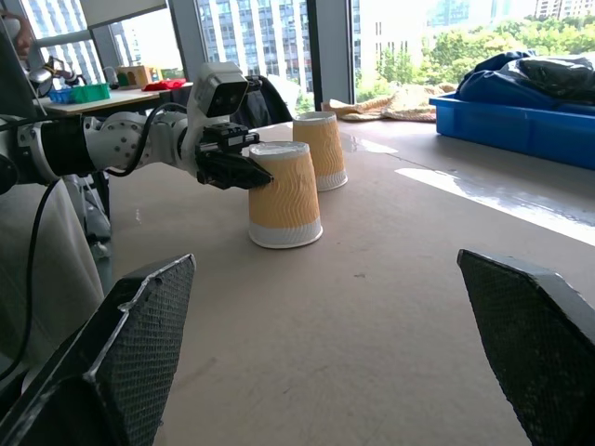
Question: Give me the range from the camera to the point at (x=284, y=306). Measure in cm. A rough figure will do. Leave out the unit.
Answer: 28

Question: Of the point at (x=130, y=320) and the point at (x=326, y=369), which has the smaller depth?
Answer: point at (x=130, y=320)

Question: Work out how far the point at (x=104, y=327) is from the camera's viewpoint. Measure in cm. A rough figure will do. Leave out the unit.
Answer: 6

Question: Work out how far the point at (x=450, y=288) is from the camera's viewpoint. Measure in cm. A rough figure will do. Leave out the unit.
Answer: 27

